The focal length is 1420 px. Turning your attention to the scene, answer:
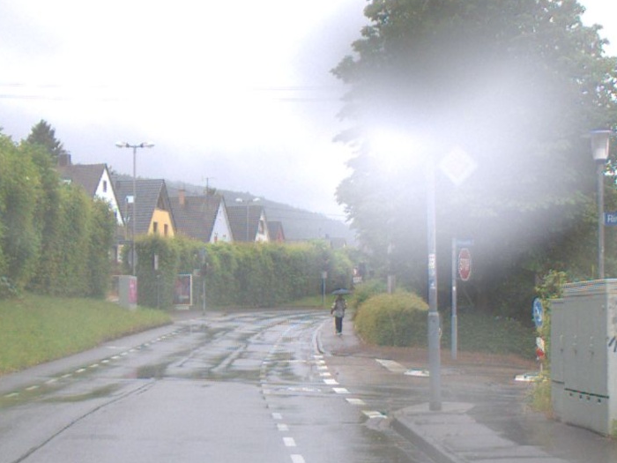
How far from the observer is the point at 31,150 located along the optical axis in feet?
157

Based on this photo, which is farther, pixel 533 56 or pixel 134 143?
pixel 134 143

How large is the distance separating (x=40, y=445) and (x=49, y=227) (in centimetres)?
4050

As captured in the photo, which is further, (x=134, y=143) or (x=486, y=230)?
(x=134, y=143)

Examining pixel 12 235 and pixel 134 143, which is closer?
pixel 12 235

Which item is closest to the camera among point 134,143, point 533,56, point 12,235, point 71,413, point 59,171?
point 71,413

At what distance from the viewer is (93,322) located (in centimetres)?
4974

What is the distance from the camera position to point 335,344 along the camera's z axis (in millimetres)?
44969

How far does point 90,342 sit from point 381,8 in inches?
549

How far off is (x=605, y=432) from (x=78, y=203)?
4497cm

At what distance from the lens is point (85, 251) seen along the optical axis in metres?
62.8

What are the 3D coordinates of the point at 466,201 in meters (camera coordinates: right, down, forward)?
(4.56, -0.82, 41.74)

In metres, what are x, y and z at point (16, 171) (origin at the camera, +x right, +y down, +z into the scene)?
(-9.68, -1.89, 46.84)

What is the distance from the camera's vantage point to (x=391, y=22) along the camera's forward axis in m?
46.0

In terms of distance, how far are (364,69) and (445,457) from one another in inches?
1230

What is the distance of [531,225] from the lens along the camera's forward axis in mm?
44138

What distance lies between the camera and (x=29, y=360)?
33.8 metres

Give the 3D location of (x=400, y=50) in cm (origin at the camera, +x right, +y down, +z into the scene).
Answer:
(286, -541, 4545)

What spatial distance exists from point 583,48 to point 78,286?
2444cm

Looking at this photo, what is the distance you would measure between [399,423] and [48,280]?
127 feet

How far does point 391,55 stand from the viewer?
1799 inches

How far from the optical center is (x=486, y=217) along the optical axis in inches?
1901

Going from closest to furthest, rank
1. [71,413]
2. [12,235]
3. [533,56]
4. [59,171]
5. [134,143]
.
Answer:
[71,413] < [533,56] < [12,235] < [59,171] < [134,143]
